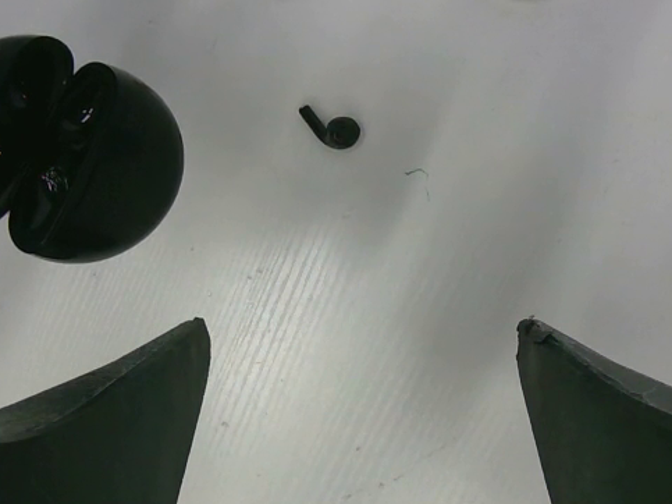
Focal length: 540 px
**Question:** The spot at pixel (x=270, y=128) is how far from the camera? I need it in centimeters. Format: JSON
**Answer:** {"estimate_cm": 27.4}

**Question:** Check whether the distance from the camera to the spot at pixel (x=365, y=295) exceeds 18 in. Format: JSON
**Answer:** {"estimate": false}

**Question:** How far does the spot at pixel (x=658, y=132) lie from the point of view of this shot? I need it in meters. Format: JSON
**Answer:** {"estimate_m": 0.232}

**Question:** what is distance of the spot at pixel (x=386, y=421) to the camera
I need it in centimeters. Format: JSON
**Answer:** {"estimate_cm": 25.9}

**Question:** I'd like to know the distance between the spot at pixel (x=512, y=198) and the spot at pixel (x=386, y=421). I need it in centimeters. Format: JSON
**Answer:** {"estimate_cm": 12.1}

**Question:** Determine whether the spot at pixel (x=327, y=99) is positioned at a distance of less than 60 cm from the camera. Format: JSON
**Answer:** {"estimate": true}

